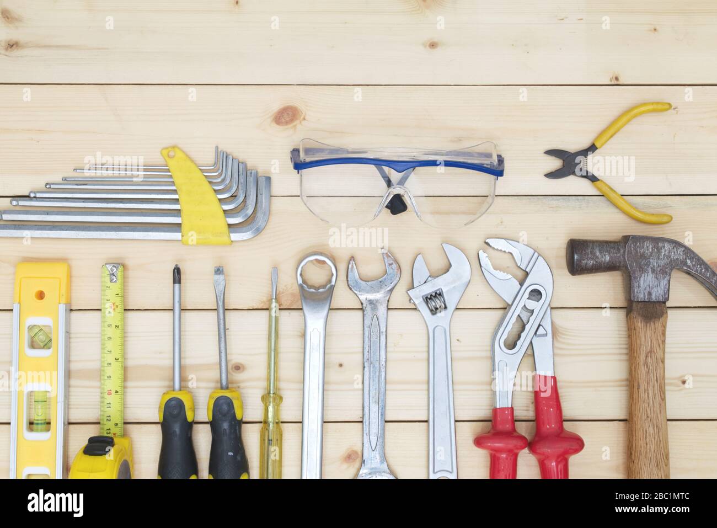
What's the span of the small yellow screwdriver at (272, 398) along its longest direction?
[A] 10cm
[B] 16cm
Answer: B
distance from the tape measure at (111, 390) to the combination wrench at (374, 363)?
[A] 13cm
[B] 9cm
[C] 6cm
[D] 21cm
Answer: D
At what distance from the camera does the small yellow screwdriver at (272, 398) appear?
[A] 32cm
[B] 16cm
[C] 8cm
[D] 62cm
Answer: D
Estimate the camera's range to the phillips screwdriver at (177, 409).
[A] 62cm
[B] 36cm
Answer: A
